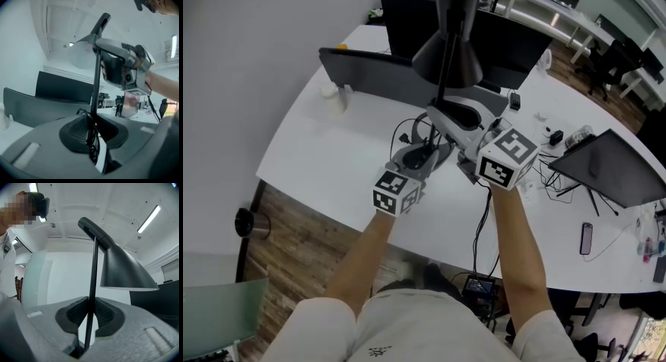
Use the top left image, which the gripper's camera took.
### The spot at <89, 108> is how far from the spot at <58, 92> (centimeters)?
Roughly 34.5 centimeters.

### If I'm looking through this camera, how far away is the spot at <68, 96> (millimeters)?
Roughly 546 millimeters.

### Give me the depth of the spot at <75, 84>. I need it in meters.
Roughly 0.562 meters.

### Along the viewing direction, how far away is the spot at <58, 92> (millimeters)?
Roughly 487 millimeters.

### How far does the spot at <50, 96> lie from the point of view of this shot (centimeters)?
Roughly 45.3 centimeters.

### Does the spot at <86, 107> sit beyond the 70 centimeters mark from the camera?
No.

